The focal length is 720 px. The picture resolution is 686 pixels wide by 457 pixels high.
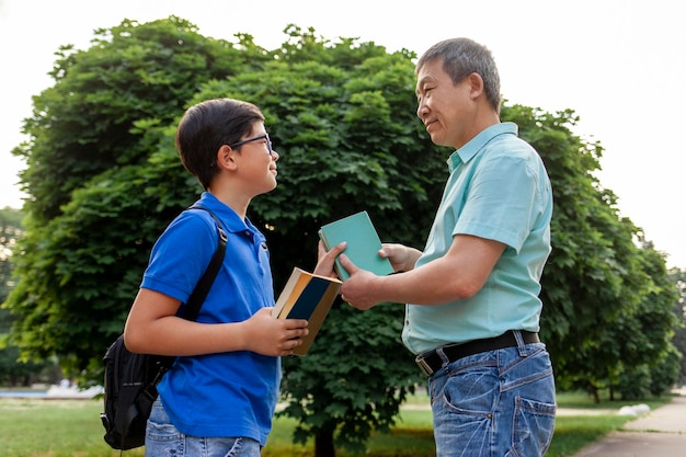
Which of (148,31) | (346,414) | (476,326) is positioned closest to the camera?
(476,326)

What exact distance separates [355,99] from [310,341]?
21.5ft

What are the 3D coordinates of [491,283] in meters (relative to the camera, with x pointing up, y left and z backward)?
(-0.16, -0.42, -2.05)

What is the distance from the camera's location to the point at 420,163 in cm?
905

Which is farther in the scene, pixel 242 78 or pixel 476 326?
pixel 242 78

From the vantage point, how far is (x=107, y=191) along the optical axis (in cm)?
869

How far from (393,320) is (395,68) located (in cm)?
319

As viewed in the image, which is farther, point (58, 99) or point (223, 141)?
point (58, 99)

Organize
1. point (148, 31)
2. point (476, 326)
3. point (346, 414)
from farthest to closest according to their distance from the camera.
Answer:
point (148, 31) > point (346, 414) > point (476, 326)

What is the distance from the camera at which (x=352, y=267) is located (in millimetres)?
2254

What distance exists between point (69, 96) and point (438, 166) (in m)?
5.11

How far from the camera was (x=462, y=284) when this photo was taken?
1.95m

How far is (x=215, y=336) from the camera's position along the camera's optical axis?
2.05 meters

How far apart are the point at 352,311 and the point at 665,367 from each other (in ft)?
93.5

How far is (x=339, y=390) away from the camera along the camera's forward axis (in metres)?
7.84

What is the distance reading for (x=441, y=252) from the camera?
7.00 feet

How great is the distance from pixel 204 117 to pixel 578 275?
7837mm

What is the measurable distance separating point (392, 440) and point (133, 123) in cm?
764

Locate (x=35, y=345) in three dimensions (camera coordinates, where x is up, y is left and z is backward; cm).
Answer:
(-160, 420, -985)

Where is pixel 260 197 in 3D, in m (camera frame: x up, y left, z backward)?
(0.35, 0.93, -8.13)

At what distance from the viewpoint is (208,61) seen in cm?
1069

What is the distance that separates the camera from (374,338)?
26.1ft
